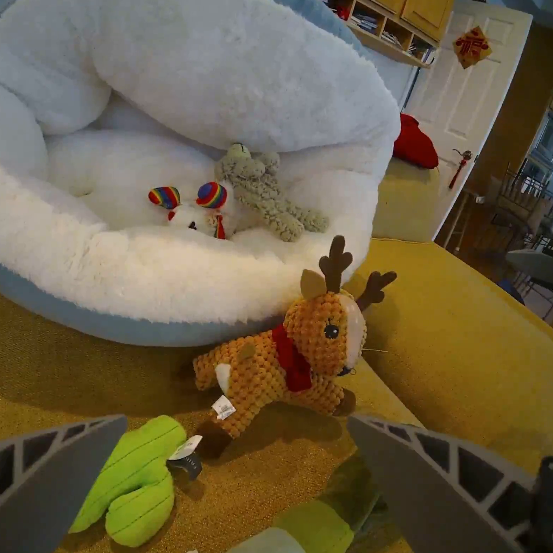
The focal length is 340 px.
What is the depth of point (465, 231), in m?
2.958
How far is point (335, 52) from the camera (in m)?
0.295
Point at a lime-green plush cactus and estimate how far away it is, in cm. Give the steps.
Location: (132, 489)
Edge pixels: (111, 537), (173, 419)
Size in pixels = sqrt((173 - 111)^2 + (537 - 419)^2) = 133 px
Real size ≈ 8.7 cm
Distance from the camera = focal length * real size / size in pixels = 340 * 8.7 / 133 = 22.2 cm
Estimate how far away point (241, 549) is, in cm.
18.4
